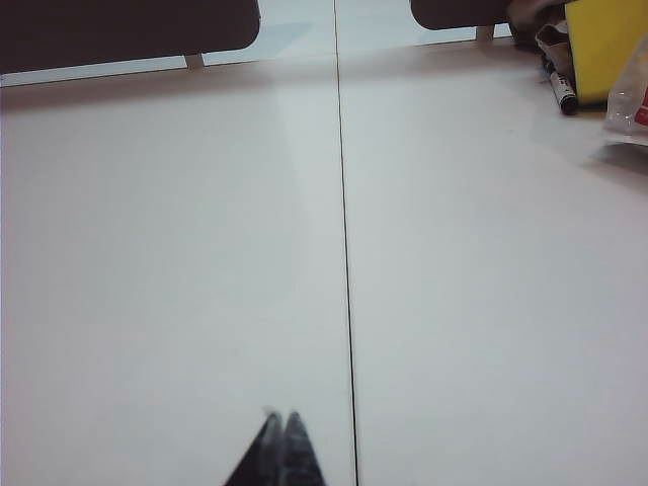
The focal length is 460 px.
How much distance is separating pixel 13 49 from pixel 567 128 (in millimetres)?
692

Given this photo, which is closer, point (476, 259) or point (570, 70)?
point (476, 259)

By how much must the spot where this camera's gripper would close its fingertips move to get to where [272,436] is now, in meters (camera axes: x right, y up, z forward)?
(-0.002, 0.001, -0.010)

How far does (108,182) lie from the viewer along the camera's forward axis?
41.4 centimetres

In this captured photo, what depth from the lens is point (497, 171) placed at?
37.2 centimetres

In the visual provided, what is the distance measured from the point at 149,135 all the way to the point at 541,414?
1.457 feet

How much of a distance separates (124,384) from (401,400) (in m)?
0.14

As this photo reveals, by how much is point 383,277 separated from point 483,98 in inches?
11.62

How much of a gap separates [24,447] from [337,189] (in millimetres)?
257

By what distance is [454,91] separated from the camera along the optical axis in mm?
509

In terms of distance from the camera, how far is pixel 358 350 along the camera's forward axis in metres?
0.24

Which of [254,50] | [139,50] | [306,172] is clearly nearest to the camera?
[306,172]

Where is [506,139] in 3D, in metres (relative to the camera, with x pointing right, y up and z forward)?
(0.158, 0.091, 0.412)

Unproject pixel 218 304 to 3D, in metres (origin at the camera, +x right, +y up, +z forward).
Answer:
(-0.068, -0.038, 0.281)

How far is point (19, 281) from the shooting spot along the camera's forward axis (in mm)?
316

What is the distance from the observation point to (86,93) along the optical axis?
2.015 ft

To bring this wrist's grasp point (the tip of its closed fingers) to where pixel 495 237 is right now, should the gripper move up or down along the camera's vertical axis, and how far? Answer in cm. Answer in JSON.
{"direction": "up", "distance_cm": 4.0}

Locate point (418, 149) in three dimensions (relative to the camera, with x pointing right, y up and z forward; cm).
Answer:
(8.0, 8.3, 41.2)

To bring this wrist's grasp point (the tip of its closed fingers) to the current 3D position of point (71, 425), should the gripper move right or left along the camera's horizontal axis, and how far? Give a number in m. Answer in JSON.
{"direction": "left", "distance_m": 0.117}

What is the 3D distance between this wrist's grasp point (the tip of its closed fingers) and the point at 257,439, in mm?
126

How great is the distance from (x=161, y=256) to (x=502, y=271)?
0.23 meters

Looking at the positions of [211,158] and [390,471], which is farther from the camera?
[211,158]

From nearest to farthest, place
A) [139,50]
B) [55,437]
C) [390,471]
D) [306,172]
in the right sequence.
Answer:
[390,471] → [55,437] → [306,172] → [139,50]

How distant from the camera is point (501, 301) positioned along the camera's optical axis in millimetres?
263

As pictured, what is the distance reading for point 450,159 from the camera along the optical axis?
1.289ft

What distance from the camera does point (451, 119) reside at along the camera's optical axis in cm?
45.4

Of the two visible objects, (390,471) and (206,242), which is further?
(206,242)
